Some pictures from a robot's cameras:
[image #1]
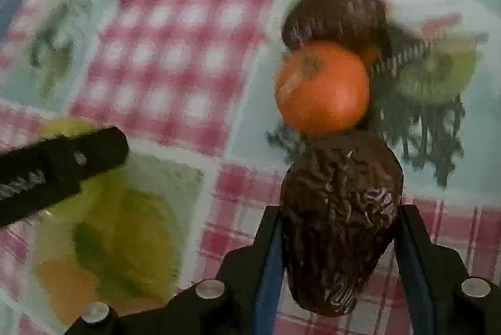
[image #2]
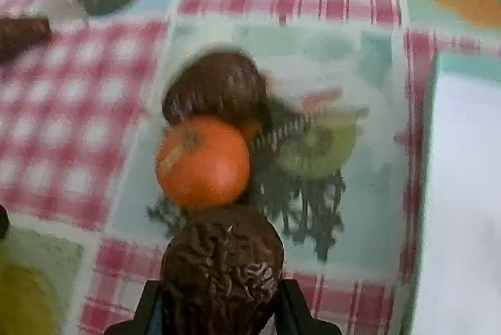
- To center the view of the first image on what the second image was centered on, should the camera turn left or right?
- right
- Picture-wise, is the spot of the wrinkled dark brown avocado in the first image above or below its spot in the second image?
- above
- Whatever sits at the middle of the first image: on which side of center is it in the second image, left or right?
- left
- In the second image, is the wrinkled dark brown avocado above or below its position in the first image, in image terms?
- below
